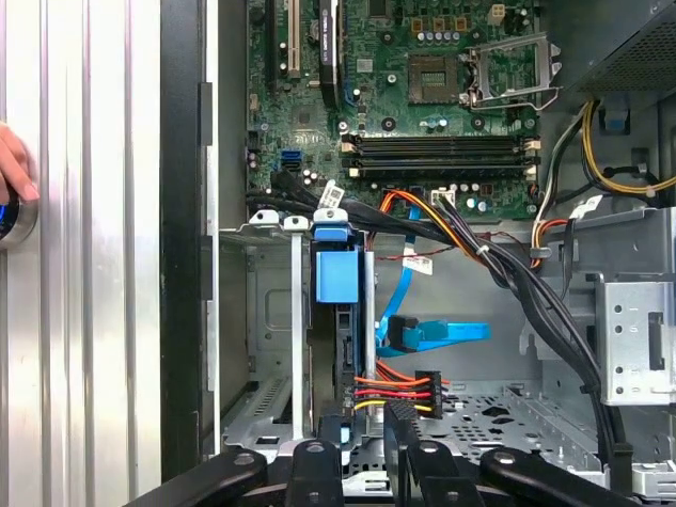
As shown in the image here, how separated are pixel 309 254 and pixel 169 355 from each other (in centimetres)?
8.5

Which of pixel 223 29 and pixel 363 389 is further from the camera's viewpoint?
pixel 223 29

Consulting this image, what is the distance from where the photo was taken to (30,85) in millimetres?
389

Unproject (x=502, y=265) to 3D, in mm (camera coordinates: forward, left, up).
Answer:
(295, -115, -8)

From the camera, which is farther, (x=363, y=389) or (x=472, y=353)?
(x=472, y=353)

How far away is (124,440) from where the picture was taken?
37.9cm

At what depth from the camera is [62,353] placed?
38.2 cm

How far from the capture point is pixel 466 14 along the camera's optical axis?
36.0 cm

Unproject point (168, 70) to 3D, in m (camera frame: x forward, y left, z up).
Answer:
(0.204, 0.082, 0.088)

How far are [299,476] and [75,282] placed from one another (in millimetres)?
369

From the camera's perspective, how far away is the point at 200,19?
206 millimetres

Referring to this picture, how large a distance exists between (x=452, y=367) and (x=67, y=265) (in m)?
0.359

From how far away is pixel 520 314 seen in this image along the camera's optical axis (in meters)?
0.369

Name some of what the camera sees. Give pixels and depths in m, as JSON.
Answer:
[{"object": "disk", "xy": [338, 276], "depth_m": 0.216}, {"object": "motherboard", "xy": [425, 93], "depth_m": 0.358}, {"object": "case wall", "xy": [181, 265], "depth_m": 0.202}]

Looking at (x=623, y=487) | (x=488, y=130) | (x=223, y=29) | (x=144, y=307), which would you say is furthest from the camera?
(x=144, y=307)

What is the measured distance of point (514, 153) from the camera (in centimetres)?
34.7

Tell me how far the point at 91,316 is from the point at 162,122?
0.846 ft

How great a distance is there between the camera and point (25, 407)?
0.382 meters
